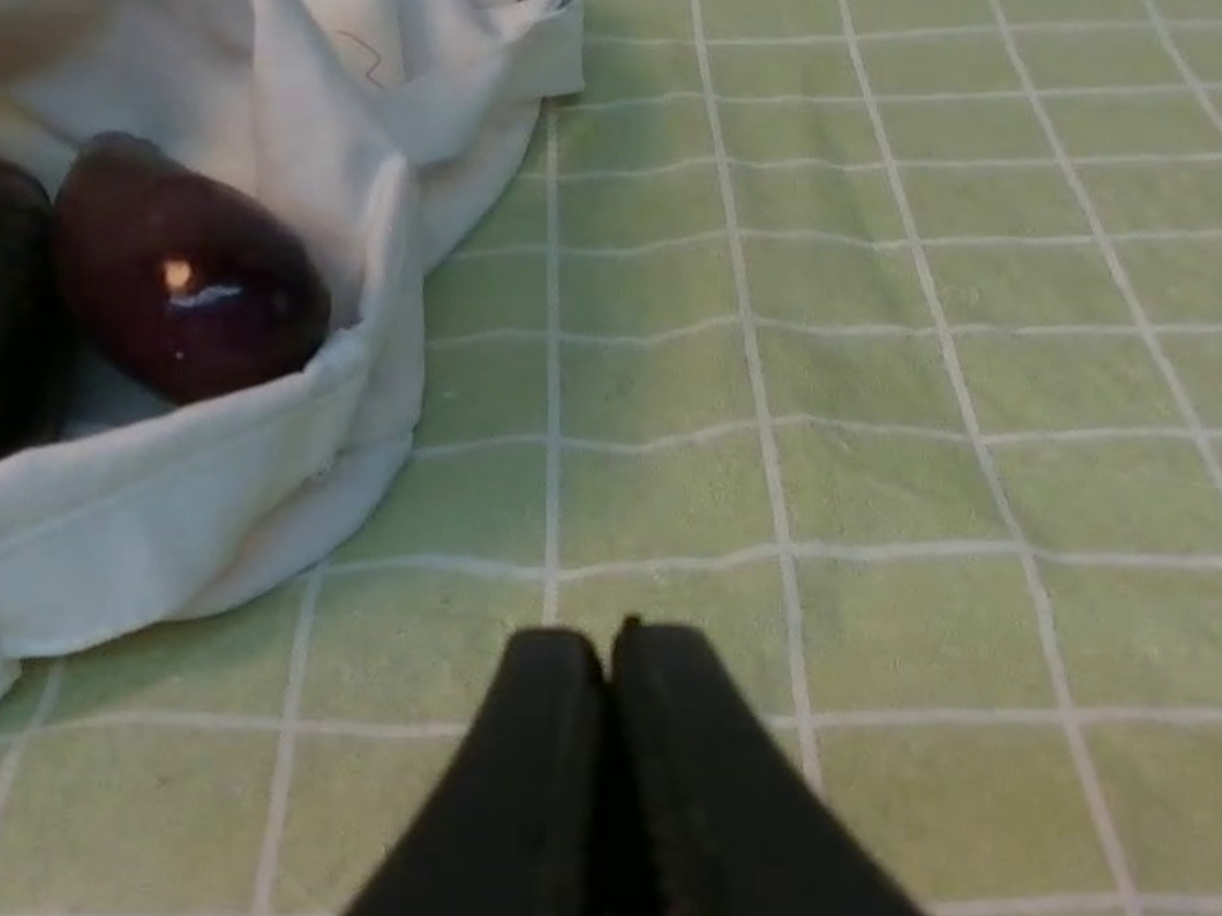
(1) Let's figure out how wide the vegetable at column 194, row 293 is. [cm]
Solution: Approximately 5.8 cm.
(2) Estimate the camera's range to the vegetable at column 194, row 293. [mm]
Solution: Approximately 323 mm.
